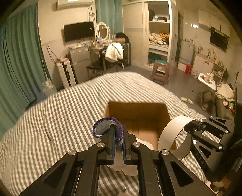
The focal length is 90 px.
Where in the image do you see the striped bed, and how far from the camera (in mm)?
[60, 105], 403 mm

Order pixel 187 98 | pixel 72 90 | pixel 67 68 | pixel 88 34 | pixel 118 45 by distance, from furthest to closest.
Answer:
pixel 88 34 > pixel 67 68 > pixel 187 98 > pixel 118 45 > pixel 72 90

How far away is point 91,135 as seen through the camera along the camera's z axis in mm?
342

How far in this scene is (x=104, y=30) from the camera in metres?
1.85

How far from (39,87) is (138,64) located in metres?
2.73

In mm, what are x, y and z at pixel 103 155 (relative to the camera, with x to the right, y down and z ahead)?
(-12, 44, 69)

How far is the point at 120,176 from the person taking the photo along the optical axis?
0.764 ft

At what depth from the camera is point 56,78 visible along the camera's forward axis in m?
1.80

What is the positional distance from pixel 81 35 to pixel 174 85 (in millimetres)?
2400

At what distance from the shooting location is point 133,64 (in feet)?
8.71

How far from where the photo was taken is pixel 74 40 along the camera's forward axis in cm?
160.3

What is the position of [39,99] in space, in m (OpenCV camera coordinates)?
(-1.694, -0.085, 1.511)

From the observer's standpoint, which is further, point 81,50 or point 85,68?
point 85,68

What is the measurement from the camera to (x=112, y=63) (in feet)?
4.33

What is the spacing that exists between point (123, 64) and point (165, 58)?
1184mm

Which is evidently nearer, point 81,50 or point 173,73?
point 81,50

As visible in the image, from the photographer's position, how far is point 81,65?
1.76 m

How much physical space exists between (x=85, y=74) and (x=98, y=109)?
1.77 m
